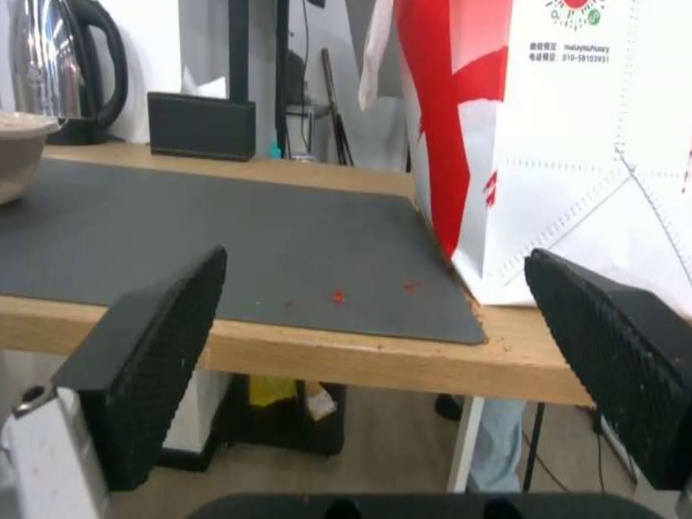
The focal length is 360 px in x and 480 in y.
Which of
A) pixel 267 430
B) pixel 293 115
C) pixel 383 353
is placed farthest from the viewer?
pixel 293 115

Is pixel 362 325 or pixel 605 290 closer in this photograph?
pixel 605 290

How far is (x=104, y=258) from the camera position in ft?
1.015

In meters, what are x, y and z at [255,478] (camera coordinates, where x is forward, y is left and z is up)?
(1.120, 0.290, -0.523)

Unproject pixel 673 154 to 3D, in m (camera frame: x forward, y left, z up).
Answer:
(0.262, -0.247, 0.059)

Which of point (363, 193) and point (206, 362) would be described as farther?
point (363, 193)

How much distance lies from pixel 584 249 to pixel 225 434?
1204 millimetres

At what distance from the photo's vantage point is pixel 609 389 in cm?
8.3

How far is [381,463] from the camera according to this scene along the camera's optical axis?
123.7 centimetres

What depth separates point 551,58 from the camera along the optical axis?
263 millimetres

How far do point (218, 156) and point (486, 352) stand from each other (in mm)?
681

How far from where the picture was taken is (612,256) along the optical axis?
0.277 metres

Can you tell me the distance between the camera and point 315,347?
0.750 feet

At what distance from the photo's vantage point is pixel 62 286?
0.260m

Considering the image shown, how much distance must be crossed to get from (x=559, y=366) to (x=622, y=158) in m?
0.137

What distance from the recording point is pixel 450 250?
32.8cm

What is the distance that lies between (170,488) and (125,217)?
0.892 m

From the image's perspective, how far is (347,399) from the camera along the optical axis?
1.474 meters

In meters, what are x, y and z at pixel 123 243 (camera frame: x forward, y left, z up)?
(0.341, 0.217, 0.012)

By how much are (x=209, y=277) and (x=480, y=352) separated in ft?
0.618

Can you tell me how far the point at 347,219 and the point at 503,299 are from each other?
233mm

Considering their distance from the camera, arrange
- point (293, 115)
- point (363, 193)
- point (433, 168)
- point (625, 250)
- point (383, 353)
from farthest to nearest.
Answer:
point (293, 115), point (363, 193), point (433, 168), point (625, 250), point (383, 353)

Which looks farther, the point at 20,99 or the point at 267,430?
the point at 267,430
